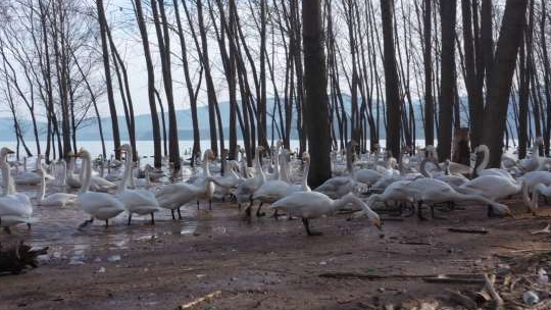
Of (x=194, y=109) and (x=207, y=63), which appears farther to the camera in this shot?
(x=194, y=109)

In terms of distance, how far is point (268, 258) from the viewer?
6.42 m

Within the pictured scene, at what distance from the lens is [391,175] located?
12.4m

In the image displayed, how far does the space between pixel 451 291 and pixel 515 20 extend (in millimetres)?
7581

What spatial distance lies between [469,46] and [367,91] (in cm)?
1701

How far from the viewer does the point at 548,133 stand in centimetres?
2899

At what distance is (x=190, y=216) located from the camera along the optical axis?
36.0 feet

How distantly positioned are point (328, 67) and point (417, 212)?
2261cm

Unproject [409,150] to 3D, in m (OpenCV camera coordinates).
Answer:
(7.02, -0.24, 31.74)

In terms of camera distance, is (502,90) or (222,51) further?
(222,51)

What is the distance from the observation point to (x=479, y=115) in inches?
614

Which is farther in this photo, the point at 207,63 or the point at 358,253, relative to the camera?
the point at 207,63

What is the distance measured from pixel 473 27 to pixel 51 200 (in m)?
13.4

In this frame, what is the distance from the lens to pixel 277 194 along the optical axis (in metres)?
10.2

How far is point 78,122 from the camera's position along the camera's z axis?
39.0 meters

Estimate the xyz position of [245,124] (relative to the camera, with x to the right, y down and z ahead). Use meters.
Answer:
(-1.17, -1.17, 23.61)

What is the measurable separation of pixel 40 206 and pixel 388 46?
9.04 metres

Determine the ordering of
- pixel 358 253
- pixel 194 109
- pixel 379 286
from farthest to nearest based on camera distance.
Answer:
pixel 194 109 → pixel 358 253 → pixel 379 286

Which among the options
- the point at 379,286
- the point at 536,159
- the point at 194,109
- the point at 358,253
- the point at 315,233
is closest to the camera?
the point at 379,286

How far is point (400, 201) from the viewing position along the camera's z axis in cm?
1019

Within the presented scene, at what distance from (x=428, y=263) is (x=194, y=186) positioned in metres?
6.11

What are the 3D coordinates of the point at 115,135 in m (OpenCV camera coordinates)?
(-7.87, -0.98, 29.95)

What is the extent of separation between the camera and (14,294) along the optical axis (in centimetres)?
501
